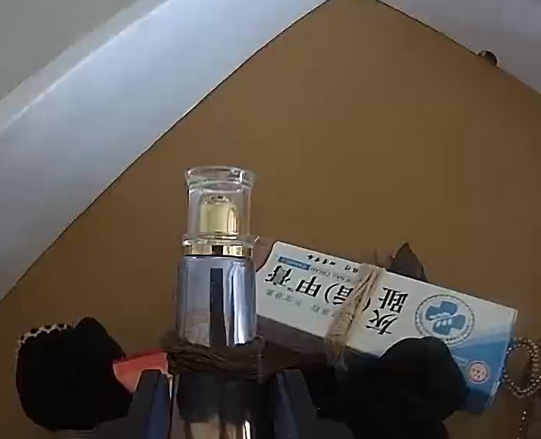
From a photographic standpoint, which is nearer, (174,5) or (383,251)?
(174,5)

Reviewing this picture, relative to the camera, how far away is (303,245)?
25.6cm

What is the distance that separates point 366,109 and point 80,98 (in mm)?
196

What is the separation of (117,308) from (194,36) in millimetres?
155

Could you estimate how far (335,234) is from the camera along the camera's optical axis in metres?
0.26

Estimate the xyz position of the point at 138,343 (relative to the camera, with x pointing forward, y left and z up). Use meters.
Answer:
(0.216, 0.064, -0.060)

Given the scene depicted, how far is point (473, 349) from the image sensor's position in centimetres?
17.0

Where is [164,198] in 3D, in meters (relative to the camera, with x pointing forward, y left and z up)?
(0.260, 0.060, 0.012)

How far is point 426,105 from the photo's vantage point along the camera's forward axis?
0.33 meters

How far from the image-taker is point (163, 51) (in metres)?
0.23

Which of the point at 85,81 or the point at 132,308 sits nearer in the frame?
the point at 85,81

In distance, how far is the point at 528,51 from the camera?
345 millimetres

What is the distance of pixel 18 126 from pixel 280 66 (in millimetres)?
207

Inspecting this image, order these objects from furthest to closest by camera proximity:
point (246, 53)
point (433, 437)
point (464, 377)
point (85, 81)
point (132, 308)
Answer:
point (246, 53) → point (132, 308) → point (85, 81) → point (464, 377) → point (433, 437)

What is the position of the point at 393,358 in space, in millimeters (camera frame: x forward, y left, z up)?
(159, -45, -49)

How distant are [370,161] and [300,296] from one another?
12.5cm

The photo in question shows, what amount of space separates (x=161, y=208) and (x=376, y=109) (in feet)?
0.54

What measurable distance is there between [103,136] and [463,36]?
32.4cm

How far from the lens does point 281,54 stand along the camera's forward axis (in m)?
0.34

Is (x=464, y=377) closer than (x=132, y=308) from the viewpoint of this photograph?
Yes

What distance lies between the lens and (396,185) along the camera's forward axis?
0.29 meters

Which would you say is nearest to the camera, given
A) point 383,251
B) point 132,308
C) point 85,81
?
point 85,81

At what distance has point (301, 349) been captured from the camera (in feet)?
0.67
